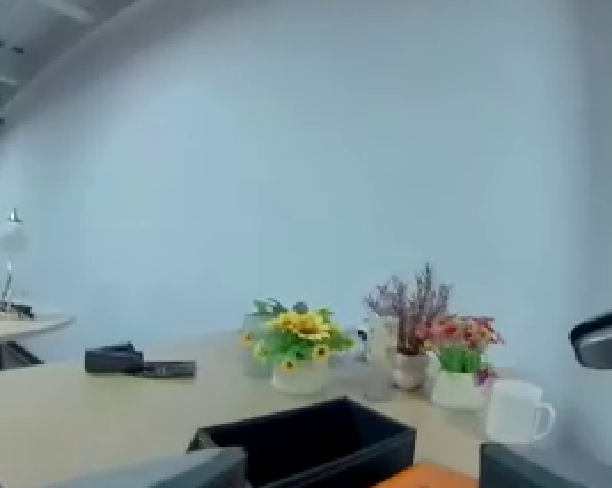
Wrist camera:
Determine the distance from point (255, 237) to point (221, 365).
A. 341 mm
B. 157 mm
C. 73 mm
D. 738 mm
D

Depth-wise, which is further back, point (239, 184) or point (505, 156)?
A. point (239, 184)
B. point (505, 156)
A

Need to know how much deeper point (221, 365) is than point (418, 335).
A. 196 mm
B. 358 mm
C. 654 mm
A

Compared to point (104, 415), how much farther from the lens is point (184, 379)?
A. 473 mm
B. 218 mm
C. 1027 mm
B

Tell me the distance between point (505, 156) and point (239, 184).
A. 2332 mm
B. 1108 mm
B

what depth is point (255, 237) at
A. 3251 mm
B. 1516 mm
B

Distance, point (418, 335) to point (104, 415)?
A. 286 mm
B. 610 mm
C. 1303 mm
B

